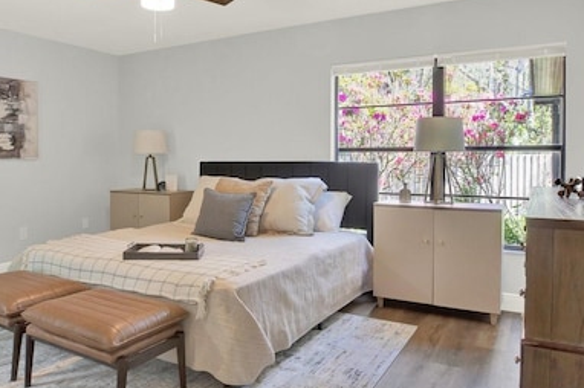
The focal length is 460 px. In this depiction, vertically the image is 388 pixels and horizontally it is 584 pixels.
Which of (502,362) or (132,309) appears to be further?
(502,362)

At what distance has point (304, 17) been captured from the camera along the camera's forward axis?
4.33 metres

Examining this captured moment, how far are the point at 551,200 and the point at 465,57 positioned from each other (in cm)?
257

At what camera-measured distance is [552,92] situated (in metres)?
3.71

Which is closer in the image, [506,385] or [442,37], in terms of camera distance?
[506,385]

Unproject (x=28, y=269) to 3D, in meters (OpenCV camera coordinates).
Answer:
(-1.85, 0.53, 3.19)

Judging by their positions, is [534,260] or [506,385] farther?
[506,385]

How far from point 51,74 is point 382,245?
13.3 ft

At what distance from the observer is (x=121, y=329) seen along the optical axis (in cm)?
212

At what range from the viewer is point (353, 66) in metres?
4.35

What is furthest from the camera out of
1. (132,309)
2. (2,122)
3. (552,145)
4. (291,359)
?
(2,122)

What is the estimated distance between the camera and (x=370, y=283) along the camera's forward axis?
160 inches

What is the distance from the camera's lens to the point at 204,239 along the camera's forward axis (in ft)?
11.7

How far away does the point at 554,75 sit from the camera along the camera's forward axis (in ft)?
12.1

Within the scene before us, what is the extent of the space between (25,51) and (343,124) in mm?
3484

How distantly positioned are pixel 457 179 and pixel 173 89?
3.37m

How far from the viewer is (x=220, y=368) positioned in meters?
2.41

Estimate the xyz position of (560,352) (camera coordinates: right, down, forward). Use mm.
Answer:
(650, 381, 1189)

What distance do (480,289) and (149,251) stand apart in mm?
2421

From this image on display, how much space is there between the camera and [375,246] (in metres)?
3.91

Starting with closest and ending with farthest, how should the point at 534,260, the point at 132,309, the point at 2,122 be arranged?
the point at 534,260 → the point at 132,309 → the point at 2,122

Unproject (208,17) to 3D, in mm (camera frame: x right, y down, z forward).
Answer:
(-800, -1690, 4261)

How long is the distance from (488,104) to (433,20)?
87cm
